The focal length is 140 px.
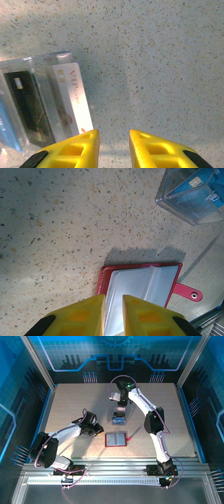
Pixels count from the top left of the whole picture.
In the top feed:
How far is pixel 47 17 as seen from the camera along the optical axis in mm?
158

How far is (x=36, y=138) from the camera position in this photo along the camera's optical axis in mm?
147

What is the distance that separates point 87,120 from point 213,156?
30.1cm

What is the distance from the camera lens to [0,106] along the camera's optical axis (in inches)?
4.94

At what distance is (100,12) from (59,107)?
0.409ft

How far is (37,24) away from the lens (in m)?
0.157

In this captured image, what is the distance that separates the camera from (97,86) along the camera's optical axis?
19.0cm

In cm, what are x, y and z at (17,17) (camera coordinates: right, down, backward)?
(-10.6, -7.6, -15.1)

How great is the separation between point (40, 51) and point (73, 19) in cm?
5.6

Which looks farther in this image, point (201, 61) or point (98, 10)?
point (201, 61)

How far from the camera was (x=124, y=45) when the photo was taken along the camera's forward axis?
187 mm

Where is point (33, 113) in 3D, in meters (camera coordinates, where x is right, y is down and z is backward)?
(-0.077, 0.027, -0.133)

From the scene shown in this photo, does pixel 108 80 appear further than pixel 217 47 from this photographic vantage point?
No

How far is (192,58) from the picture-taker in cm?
21.8

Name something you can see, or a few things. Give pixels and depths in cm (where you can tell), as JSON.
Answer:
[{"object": "credit cards", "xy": [75, 96], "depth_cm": 12.4}, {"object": "clear tray", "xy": [38, 58]}]

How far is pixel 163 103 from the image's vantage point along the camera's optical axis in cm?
22.3

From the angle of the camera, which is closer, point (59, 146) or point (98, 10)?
point (59, 146)

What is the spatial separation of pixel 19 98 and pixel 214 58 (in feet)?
0.943
